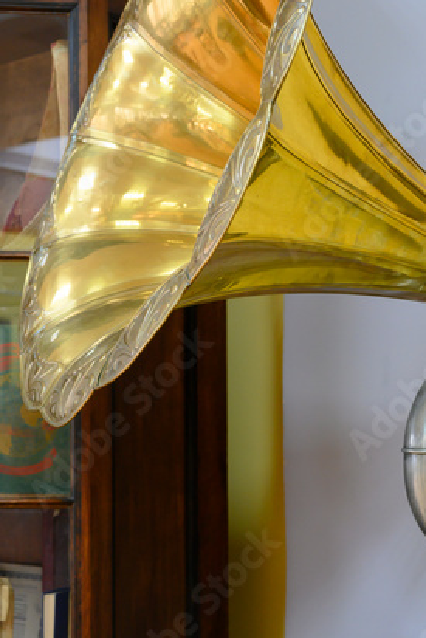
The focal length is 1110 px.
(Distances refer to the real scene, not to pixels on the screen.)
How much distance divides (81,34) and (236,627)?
1054 millimetres

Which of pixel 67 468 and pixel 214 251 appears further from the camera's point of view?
pixel 67 468

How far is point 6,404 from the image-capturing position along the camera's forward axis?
1.62 m

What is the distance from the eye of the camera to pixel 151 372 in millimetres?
1734

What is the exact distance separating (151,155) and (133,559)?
0.60 meters

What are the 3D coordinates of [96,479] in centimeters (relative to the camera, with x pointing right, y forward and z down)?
(-17, 161, 23)

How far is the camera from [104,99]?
62.4 inches

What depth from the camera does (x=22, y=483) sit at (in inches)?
63.2

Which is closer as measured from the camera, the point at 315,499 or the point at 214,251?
the point at 214,251

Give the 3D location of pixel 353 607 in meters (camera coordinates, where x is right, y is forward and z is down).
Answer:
(0.24, 1.83, 0.49)

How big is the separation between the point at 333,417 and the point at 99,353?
0.60 m

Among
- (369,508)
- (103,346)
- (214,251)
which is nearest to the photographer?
(214,251)

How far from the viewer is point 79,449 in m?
1.61

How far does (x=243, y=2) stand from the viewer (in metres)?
1.50

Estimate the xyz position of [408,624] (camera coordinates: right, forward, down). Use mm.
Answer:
(317, 1764, 497)

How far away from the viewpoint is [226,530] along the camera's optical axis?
6.12 feet

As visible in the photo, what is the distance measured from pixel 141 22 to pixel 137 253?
0.32m

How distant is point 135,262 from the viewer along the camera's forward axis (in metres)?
1.55

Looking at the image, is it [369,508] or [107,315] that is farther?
[369,508]

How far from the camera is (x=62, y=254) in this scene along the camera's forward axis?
1580 millimetres

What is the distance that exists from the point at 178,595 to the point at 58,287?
54 centimetres

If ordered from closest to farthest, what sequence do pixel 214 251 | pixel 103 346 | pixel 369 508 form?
pixel 214 251, pixel 103 346, pixel 369 508

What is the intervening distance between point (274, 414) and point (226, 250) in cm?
82
